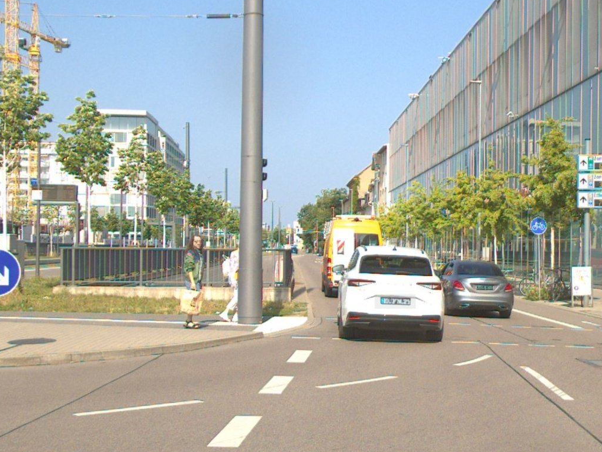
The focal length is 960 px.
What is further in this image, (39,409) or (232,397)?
(232,397)

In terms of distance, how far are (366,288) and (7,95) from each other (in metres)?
13.0

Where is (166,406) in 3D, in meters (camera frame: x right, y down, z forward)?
(-1.37, 1.76, 10.00)

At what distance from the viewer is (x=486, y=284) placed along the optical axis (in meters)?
23.7

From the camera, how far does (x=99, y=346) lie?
1429 centimetres

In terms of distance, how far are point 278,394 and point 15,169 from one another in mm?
16516

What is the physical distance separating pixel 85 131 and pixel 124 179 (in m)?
9.78

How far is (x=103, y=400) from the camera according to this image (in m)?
10.3

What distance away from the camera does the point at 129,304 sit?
24525mm

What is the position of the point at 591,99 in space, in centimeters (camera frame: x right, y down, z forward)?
(1305, -547, 4215)

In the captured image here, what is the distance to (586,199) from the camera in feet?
98.1

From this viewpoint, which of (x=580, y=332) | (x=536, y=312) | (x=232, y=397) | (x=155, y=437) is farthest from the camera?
(x=536, y=312)

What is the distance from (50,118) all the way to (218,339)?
11654mm

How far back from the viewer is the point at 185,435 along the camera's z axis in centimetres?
836

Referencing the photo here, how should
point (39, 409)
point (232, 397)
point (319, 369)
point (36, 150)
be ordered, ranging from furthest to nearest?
point (36, 150), point (319, 369), point (232, 397), point (39, 409)

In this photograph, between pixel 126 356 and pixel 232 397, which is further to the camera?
pixel 126 356

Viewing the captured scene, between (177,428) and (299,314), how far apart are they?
14.7 metres

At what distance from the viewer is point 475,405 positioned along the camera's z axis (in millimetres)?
10147

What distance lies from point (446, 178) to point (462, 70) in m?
22.6

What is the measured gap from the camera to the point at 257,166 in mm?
19216

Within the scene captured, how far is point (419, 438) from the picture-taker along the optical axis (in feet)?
27.1

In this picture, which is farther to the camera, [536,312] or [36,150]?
[536,312]

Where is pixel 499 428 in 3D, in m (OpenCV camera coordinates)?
(1.83, 1.78, 8.65)
